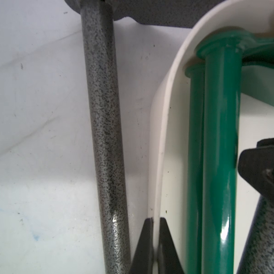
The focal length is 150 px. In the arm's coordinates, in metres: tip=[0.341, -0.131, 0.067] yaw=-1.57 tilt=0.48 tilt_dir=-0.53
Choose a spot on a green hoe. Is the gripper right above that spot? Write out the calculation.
Green hoe: at (220, 142)
Spot straight below the gripper: (135, 191)
Gap right in the image ≈ 0.044 m
Gap up in the image ≈ 0.047 m
Image right, in the arm's axes = (cos(yaw), sin(yaw)) = (cos(-1.57), sin(-1.57)) = (0.001, -1.000)
Image up, in the arm's axes = (-sin(yaw), cos(yaw)) = (1.000, 0.001)
Move = gap right × image right + gap up × image up = 0.044 × (0.001, -1.000) + 0.047 × (1.000, 0.001) = (0.047, -0.044) m
New position = tip + move = (0.341, -0.131) + (0.047, -0.044) = (0.388, -0.175) m
Distance to move = √(0.047² + (-0.044)²) = 0.064 m
Lined up (within 0.02 m)? 0.064 ≥ 0.02, so no
